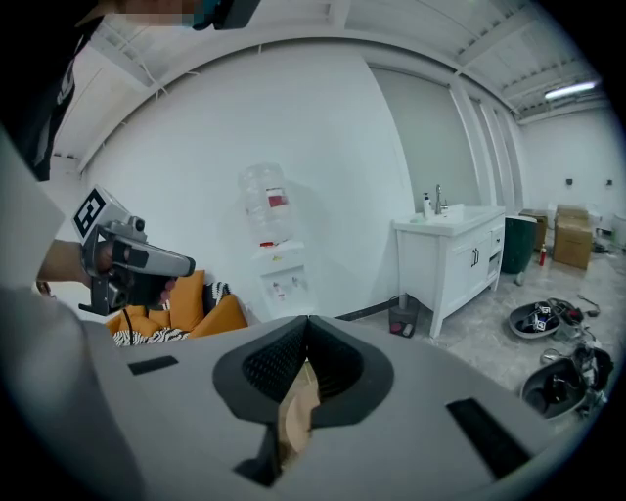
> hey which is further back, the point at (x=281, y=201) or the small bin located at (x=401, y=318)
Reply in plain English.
The more distant is the small bin located at (x=401, y=318).
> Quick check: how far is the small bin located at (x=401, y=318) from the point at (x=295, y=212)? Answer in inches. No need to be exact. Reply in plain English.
My estimate is 44in.
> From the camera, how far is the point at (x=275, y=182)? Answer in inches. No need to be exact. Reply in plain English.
Somewhere near 30in.
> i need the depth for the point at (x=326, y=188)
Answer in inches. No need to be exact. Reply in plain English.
The camera is 39in from the point at (x=326, y=188).
